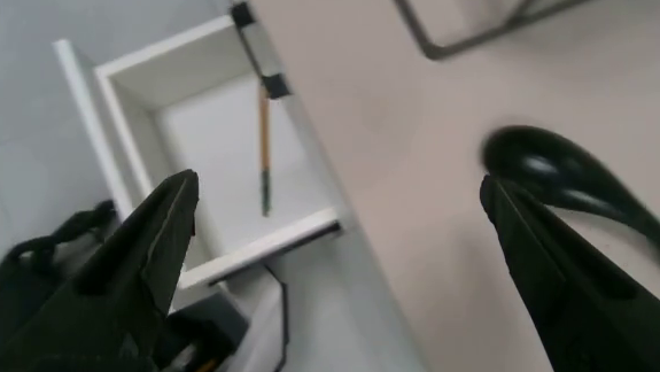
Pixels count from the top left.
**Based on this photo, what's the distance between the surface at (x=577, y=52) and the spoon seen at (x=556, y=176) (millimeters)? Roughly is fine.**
112 millimeters.

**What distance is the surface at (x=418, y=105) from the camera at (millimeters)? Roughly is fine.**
248 millimeters.

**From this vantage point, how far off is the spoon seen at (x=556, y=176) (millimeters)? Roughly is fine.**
226 millimeters.

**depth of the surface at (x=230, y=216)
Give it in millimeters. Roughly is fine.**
624 millimeters.

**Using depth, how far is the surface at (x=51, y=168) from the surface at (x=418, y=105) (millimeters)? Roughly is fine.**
1171 millimeters.

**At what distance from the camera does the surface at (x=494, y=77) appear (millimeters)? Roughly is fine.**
261 millimeters.

